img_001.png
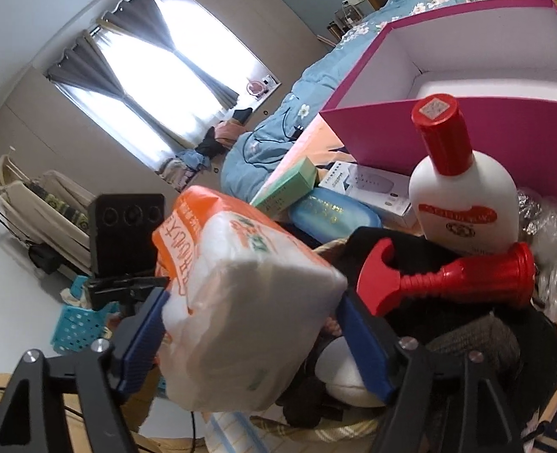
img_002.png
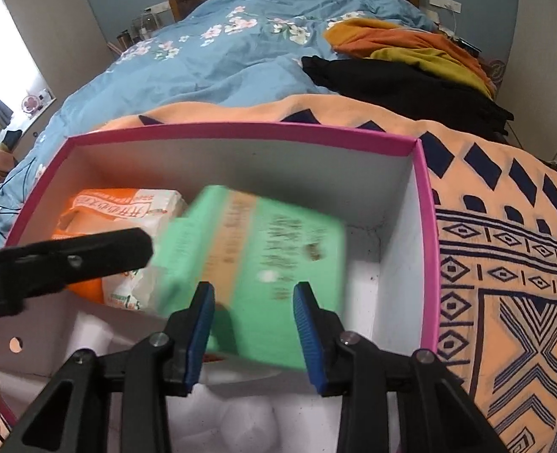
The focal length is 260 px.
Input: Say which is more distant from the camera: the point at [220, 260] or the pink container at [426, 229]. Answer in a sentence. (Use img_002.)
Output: Of the point at [220, 260] and the pink container at [426, 229], the one with the larger depth is the point at [220, 260].
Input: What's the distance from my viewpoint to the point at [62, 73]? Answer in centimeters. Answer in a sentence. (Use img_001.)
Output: The camera sees the point at [62, 73] at a depth of 145.2 cm.
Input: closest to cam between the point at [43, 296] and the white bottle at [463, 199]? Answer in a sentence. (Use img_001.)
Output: Between the point at [43, 296] and the white bottle at [463, 199], the one closer to the camera is the white bottle at [463, 199].
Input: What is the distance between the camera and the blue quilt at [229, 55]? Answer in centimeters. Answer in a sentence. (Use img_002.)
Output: The image puts the blue quilt at [229, 55] at a depth of 62.9 cm.
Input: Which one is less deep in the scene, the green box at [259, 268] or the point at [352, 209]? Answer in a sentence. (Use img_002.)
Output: Looking at the green box at [259, 268] and the point at [352, 209], what sits nearer the lens is the green box at [259, 268].
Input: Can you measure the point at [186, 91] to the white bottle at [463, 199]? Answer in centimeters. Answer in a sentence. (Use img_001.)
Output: The white bottle at [463, 199] lies at a distance from the point at [186, 91] of about 256.3 cm.
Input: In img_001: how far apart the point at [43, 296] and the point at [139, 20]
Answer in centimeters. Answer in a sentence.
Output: The point at [43, 296] and the point at [139, 20] are 250.1 cm apart.
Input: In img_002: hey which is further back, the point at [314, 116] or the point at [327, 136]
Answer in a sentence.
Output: Comparing the point at [327, 136] and the point at [314, 116], the more distant object is the point at [314, 116].
